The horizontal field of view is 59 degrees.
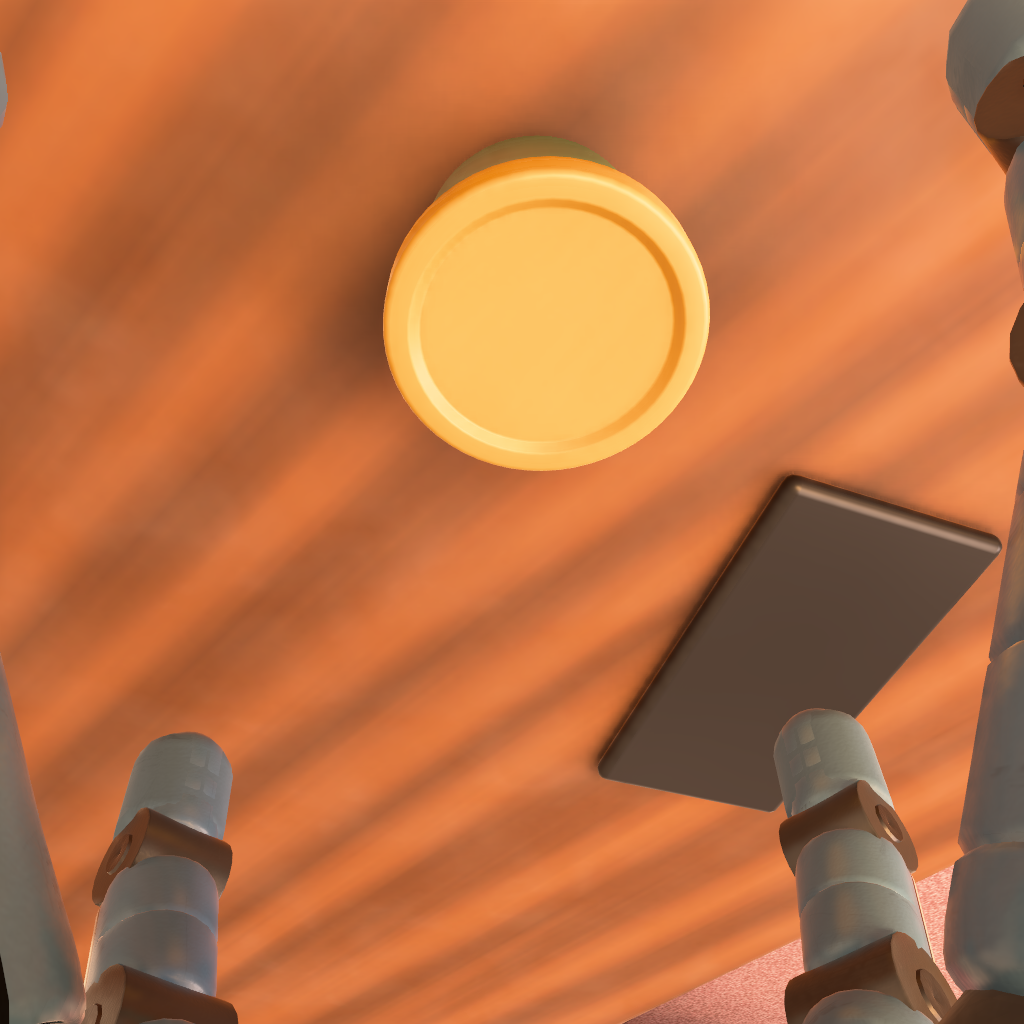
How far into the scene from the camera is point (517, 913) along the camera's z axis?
0.40 m

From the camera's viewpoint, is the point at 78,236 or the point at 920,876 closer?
the point at 78,236

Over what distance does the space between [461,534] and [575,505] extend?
35mm

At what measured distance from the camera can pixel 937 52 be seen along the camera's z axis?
0.639 feet

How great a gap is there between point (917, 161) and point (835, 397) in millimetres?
62

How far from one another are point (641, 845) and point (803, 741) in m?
0.22

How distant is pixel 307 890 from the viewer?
37.9 centimetres

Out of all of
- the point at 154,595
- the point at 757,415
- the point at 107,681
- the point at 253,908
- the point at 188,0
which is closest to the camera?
the point at 188,0

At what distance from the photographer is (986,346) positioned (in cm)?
23.8

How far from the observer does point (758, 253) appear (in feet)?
0.72

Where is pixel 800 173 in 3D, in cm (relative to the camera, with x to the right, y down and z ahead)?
(6.6, -7.8, 20.9)

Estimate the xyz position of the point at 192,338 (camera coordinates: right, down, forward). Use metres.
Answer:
(-0.080, -0.044, 0.228)

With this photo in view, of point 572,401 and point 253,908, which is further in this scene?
point 253,908

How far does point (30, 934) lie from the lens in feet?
0.15

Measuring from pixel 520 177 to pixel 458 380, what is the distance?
0.04 meters

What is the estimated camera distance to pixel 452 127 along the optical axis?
20.0 cm

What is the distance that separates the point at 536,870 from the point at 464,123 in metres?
0.29

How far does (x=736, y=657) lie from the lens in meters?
0.29

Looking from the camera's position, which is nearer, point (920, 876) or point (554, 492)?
point (554, 492)

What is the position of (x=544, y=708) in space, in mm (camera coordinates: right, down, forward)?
(11, 68, 316)

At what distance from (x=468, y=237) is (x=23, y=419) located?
144 millimetres

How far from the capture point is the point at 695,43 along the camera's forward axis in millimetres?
192

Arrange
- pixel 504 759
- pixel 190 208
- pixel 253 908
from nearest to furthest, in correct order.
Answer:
pixel 190 208, pixel 504 759, pixel 253 908
